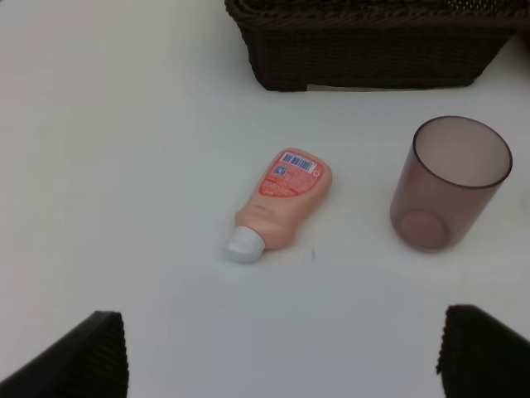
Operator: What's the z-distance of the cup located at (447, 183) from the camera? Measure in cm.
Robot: 34.6
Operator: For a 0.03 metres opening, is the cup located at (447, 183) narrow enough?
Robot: no
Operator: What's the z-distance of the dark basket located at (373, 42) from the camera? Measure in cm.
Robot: 47.2
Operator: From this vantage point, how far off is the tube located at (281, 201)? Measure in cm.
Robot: 41.4
